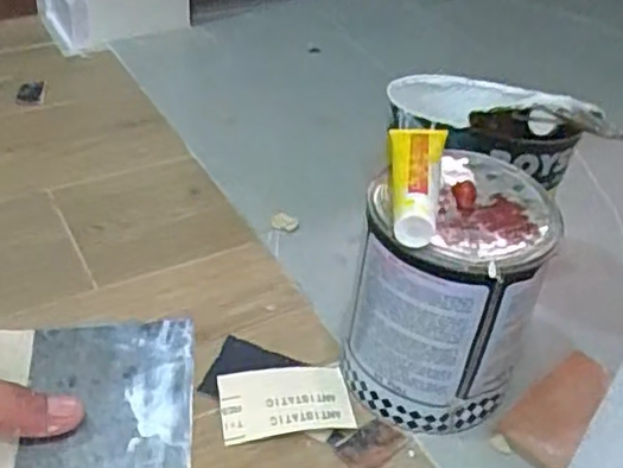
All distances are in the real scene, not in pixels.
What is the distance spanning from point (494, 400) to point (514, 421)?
27mm

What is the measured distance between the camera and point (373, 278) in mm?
650

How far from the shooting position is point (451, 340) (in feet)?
2.076

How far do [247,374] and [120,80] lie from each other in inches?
26.49

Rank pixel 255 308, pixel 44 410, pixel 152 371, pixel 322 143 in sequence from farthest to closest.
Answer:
pixel 322 143 > pixel 255 308 > pixel 152 371 > pixel 44 410

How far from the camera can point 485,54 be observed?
58.82 inches

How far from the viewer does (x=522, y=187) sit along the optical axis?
0.673m

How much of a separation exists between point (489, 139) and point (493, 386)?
0.238m

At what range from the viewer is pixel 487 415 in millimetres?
730

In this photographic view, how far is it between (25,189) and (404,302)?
580mm

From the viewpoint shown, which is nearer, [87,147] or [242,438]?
[242,438]

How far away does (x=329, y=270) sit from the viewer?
87.2 cm

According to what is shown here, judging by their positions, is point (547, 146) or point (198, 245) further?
point (198, 245)

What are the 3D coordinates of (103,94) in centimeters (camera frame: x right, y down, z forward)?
(-32.8, -22.0, 118.7)

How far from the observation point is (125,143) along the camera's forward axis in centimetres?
107.2

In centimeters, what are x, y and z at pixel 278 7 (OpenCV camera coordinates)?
(-6.0, -40.6, 136.5)

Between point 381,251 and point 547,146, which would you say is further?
point 547,146

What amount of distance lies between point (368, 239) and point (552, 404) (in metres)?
0.259

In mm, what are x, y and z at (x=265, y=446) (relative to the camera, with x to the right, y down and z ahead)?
(-42, 192, 688)

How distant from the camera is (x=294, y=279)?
87.8cm

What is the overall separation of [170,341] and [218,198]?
24.30 inches

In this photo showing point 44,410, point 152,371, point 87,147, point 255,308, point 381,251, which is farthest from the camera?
point 87,147

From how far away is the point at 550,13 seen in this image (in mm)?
1514
